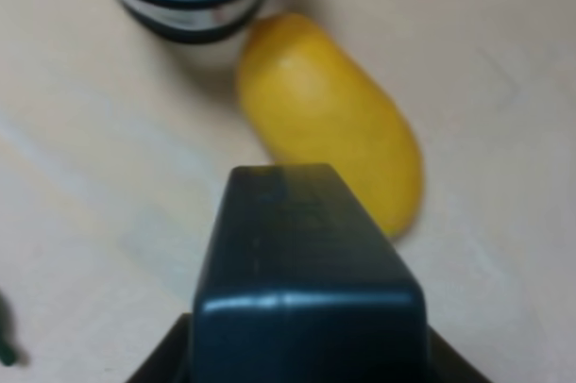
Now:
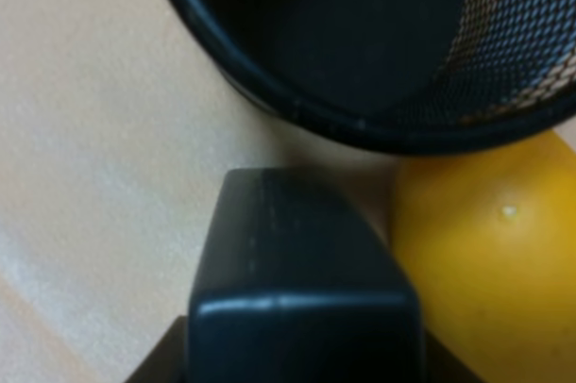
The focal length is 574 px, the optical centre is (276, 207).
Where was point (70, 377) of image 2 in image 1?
[77, 215]
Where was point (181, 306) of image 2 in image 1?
[141, 164]
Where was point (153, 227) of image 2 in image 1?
[119, 117]
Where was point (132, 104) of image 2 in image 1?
[98, 42]
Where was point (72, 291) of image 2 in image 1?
[73, 160]
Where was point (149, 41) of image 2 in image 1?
[104, 3]
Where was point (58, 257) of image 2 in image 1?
[62, 140]
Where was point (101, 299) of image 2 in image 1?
[92, 164]
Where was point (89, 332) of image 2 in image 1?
[86, 186]
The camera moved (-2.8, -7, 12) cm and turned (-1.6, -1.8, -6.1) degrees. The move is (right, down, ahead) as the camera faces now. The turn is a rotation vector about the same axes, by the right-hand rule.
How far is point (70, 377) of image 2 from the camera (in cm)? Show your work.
Match in image 1: (77, 215)
Lens distortion: small
Corrected for the turn = (77, 215) rotated by (1.6, 1.8, 6.1) degrees = (98, 179)
Disparity in y = 179 − 377 = -198 px
Pixels from centre = 179 − 207 = -28 px
Depth = (focal length × move down − pixels from centre × move ahead) ÷ disparity = (574 × (-7) − (-28) × 12) ÷ (-198) = (-4018 − (-336)) ÷ (-198) = -3682 ÷ (-198) = 18.6 cm
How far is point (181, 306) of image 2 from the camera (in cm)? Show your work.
Match in image 1: (141, 164)
Lens distortion: small
Corrected for the turn = (141, 164) rotated by (1.6, 1.8, 6.1) degrees = (166, 135)
Disparity in y = 135 − 306 = -171 px
Pixels from centre = 135 − 207 = -72 px
Depth = (focal length × move down − pixels from centre × move ahead) ÷ disparity = (574 × (-7) − (-72) × 12) ÷ (-171) = (-4018 − (-864)) ÷ (-171) = -3154 ÷ (-171) = 18.4 cm
